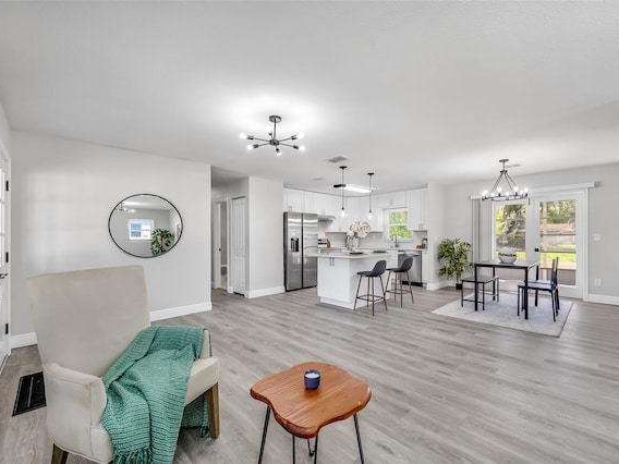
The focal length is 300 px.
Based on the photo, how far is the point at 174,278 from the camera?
484cm

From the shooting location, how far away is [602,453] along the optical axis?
67.7 inches

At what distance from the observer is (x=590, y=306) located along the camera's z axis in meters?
5.06

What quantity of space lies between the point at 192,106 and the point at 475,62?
8.03 feet

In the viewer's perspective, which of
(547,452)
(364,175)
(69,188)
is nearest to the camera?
(547,452)

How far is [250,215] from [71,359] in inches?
179

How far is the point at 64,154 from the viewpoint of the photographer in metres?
3.96

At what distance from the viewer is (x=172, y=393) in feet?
5.32

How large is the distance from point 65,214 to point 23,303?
1.14m

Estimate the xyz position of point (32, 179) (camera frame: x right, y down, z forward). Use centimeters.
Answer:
(-334, -64, 376)

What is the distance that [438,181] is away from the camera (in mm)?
6829

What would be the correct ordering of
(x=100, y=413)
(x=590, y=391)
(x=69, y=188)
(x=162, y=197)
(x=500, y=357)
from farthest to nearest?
(x=162, y=197), (x=69, y=188), (x=500, y=357), (x=590, y=391), (x=100, y=413)

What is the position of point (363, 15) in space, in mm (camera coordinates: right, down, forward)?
(314, -1248, 1744)

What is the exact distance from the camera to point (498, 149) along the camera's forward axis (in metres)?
4.30

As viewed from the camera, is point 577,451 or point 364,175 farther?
point 364,175

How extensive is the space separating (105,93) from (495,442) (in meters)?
3.94

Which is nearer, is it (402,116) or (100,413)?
(100,413)

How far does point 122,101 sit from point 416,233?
22.9 feet

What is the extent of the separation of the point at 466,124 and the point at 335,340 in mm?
2921

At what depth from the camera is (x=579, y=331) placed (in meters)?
3.82

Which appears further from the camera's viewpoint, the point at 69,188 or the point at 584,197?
the point at 584,197

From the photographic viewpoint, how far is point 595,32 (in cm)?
183

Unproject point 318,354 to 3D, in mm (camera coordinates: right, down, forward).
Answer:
(105, 1306, 3235)
